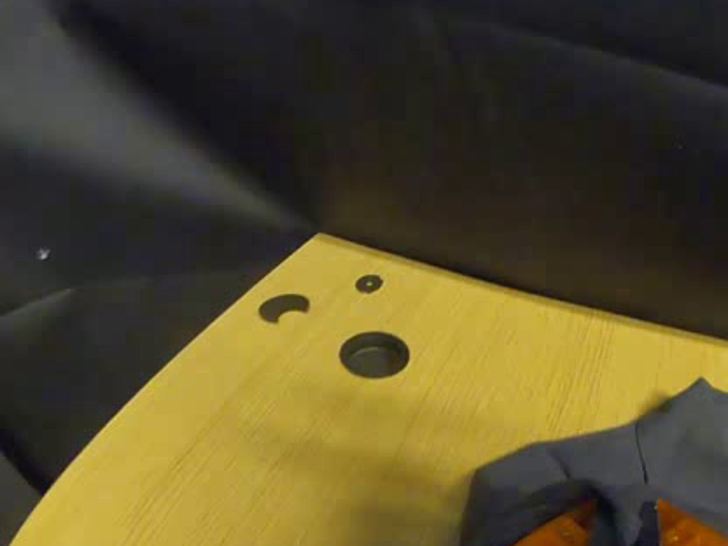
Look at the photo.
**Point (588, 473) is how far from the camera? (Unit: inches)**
12 inches

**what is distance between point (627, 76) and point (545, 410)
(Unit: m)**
0.26 meters

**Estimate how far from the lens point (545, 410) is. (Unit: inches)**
15 inches

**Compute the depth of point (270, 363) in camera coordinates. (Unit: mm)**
437 millimeters

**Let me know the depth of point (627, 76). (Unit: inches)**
10 inches

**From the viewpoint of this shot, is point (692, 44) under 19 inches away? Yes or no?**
yes

